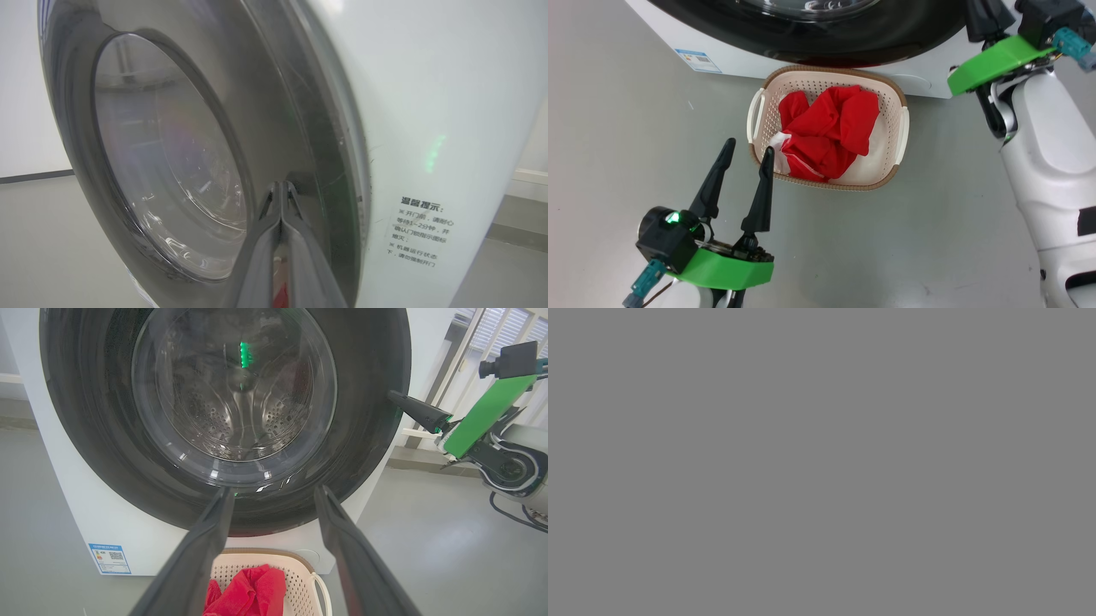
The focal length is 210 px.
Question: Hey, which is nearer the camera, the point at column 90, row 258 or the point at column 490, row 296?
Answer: The point at column 490, row 296.

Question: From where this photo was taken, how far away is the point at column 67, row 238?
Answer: Approximately 76.4 cm.

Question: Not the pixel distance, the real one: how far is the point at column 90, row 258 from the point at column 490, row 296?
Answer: Approximately 128.4 cm.

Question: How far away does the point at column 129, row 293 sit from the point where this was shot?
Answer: Approximately 60.1 cm.

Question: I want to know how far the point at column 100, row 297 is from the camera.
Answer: Approximately 58.7 cm.

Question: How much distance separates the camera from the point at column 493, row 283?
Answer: Approximately 58.7 cm.

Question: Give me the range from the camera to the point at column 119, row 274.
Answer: Approximately 65.6 cm.

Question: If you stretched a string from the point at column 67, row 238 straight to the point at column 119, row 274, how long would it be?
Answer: Approximately 31.3 cm.

